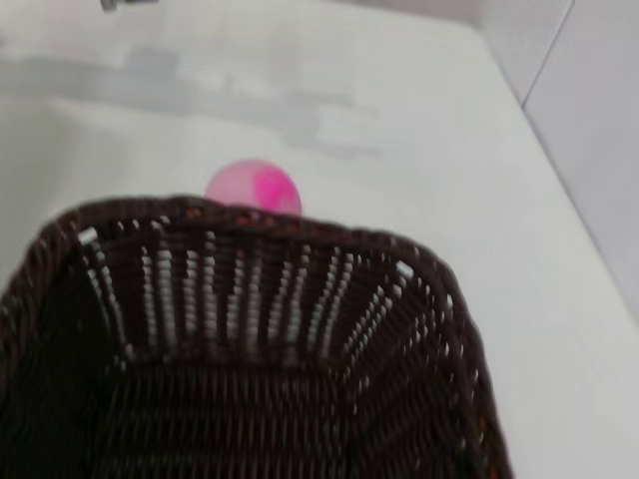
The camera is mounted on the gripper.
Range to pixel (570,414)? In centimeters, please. About 37.7 centimeters.
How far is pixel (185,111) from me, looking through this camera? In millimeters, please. About 521 millimeters.
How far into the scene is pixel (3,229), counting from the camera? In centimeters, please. About 38.9 centimeters.
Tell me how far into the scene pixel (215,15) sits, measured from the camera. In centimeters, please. About 65.7 centimeters.
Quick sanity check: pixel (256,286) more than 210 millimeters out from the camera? Yes.
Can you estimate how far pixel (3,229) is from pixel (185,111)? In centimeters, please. About 18.8 centimeters.
